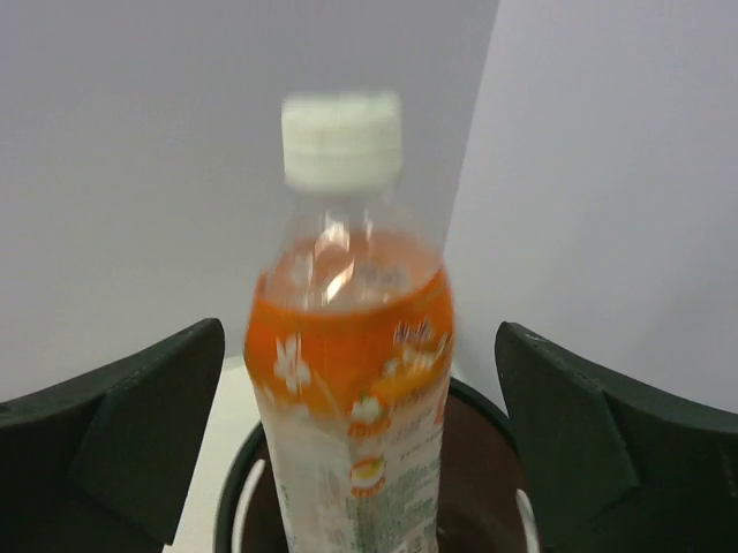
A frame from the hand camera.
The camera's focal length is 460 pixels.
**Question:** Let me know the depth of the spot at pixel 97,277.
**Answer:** About 17.7 in from the camera.

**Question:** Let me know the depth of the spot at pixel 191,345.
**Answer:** About 4.9 in from the camera.

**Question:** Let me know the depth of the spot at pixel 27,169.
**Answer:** About 13.9 in from the camera.

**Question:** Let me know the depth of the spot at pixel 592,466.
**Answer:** About 3.4 in from the camera.

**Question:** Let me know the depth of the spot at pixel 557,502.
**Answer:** About 4.0 in from the camera.

